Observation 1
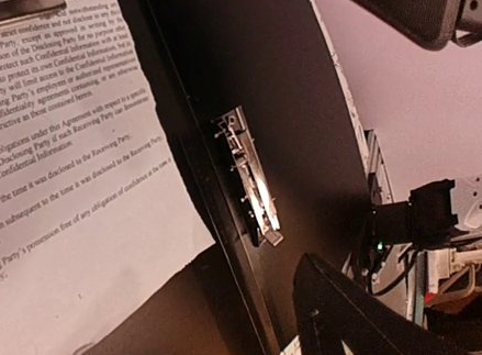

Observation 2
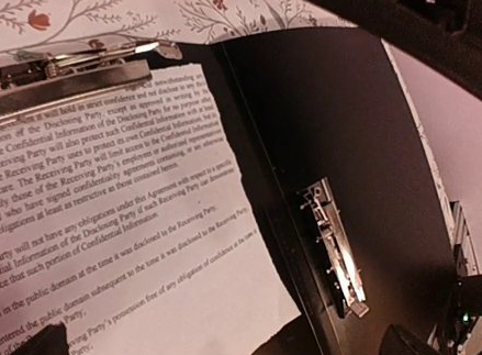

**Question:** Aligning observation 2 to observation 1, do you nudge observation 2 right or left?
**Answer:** left

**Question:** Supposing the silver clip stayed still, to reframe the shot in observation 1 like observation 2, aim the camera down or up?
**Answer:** up

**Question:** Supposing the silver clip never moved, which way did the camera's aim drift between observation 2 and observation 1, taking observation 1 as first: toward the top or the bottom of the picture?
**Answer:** the top

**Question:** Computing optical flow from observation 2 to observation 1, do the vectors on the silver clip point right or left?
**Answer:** left

